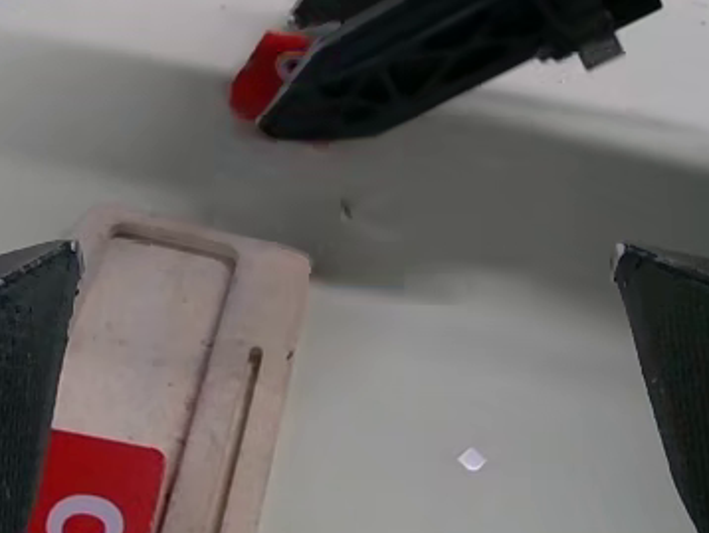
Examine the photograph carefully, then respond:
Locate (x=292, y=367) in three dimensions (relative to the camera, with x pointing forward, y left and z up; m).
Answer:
(0.179, 0.014, -0.023)

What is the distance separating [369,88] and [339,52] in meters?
0.012

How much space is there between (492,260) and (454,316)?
0.070 feet

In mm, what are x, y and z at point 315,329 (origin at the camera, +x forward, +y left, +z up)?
(187, 9, -15)

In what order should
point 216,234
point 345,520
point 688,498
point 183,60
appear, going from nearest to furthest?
point 688,498, point 345,520, point 216,234, point 183,60

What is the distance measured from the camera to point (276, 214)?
0.668 feet

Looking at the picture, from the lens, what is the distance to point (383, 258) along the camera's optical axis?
20.3cm

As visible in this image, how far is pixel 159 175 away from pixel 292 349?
61 mm

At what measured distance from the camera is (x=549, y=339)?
20.0 cm

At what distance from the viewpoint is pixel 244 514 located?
0.157 meters

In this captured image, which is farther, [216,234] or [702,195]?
[702,195]

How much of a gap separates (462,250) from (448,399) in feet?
0.142

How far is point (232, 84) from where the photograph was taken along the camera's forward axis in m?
0.225

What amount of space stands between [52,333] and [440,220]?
138 mm

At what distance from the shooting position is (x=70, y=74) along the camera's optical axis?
0.219m

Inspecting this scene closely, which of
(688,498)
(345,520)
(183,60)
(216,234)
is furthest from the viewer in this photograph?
(183,60)

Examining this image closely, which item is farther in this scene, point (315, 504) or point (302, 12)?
point (302, 12)

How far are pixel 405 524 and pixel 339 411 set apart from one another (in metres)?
0.027

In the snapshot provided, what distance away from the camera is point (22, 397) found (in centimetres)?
8.0

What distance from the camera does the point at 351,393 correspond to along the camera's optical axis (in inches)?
7.06

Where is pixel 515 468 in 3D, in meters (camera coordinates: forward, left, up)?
(0.178, -0.035, -0.044)

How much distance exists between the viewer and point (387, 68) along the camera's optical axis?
0.197 meters

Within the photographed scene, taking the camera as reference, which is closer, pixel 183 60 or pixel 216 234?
pixel 216 234
